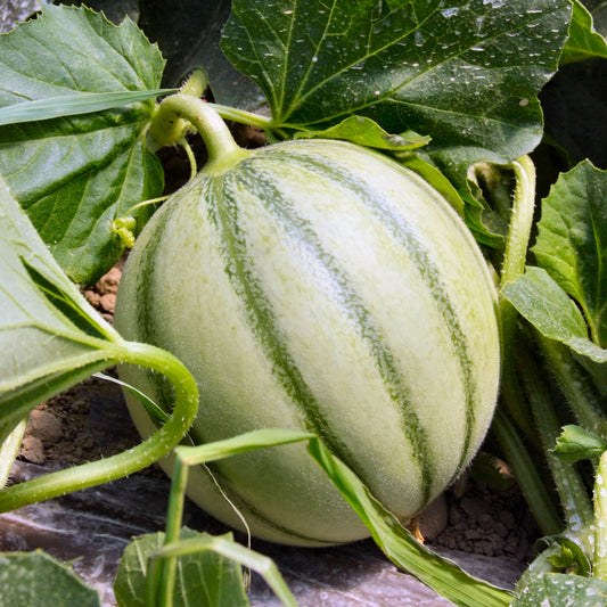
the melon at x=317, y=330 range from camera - 42.7 cm
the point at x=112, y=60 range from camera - 51.4 cm
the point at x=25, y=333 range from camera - 39.1 cm
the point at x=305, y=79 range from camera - 51.0 cm
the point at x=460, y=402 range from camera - 45.5 cm
